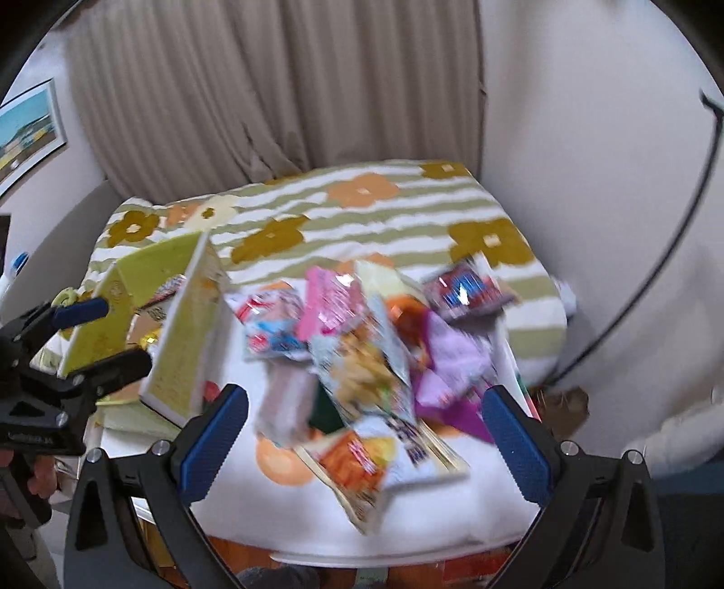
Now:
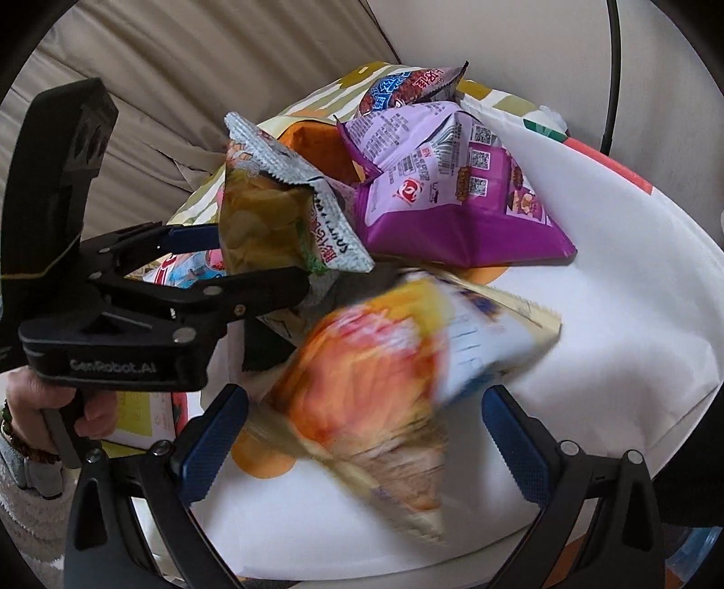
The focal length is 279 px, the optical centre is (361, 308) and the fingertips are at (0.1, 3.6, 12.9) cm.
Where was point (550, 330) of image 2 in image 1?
[457, 470]
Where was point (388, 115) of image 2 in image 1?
[457, 338]
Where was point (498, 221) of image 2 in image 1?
[472, 414]
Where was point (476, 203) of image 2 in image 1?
[467, 403]
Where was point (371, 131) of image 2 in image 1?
[444, 340]
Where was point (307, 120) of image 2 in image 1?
[411, 296]
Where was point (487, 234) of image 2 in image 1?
[464, 417]
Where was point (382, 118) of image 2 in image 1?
[453, 339]
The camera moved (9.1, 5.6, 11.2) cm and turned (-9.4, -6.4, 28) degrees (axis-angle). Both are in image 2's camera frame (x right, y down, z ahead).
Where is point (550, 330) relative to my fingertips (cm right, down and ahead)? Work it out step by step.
Match in image 1: (457, 470)
Lens distortion: too large to triangulate
Depth by eye ≈ 12.6 cm
Right of the camera ≈ 10.3 cm
Down from the camera ≈ 1.2 cm
From the fingertips = (right, down, depth) - fingertips = (10.3, 1.2, 12.6) - (0.1, 3.6, 12.9) = (10.2, -2.4, -0.3) cm
Between the fingers? no
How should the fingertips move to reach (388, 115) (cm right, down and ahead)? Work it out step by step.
Match in image 1: (457, 338)
Lens distortion: too large to triangulate
Depth by eye ≈ 15.7 cm
Right of the camera ≈ 1.9 cm
Down from the camera ≈ -13.2 cm
From the fingertips = (right, down, depth) - fingertips = (1.9, -13.2, 15.7) - (0.1, 3.6, 12.9) = (1.8, -16.8, 2.8) cm
Between the fingers? no
